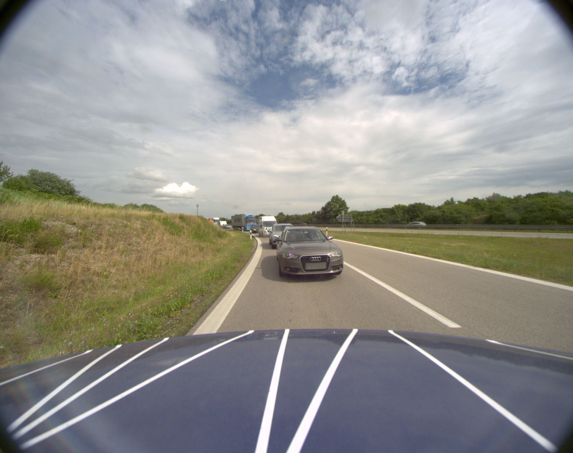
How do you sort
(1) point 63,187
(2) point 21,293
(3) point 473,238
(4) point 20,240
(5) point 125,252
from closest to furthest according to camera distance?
(2) point 21,293 < (4) point 20,240 < (5) point 125,252 < (3) point 473,238 < (1) point 63,187

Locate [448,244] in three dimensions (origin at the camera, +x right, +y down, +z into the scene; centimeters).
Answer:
(1311, 126, 1640)

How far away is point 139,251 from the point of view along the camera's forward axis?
8760 millimetres

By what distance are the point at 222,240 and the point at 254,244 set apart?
16.2 ft

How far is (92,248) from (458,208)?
62360 mm

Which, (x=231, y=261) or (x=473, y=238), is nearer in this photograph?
(x=231, y=261)

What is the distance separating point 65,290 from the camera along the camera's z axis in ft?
16.5

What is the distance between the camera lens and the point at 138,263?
809cm

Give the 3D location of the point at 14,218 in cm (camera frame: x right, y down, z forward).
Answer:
(-870, -32, 640)

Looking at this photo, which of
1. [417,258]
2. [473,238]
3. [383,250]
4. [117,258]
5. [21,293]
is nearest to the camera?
[21,293]

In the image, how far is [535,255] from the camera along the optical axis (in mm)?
12442

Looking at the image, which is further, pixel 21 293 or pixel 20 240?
pixel 20 240

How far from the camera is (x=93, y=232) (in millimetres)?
8185

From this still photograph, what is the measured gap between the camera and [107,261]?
6.99 metres

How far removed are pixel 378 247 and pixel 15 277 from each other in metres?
14.4

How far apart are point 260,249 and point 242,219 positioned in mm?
35925

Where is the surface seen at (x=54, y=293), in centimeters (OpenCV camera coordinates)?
(-552, 154, 477)

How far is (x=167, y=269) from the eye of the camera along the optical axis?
344 inches

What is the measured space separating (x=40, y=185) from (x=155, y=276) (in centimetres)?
6670

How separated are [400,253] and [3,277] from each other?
1351 cm

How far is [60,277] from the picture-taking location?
539 cm

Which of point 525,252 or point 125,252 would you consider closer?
point 125,252

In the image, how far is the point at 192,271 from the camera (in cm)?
947
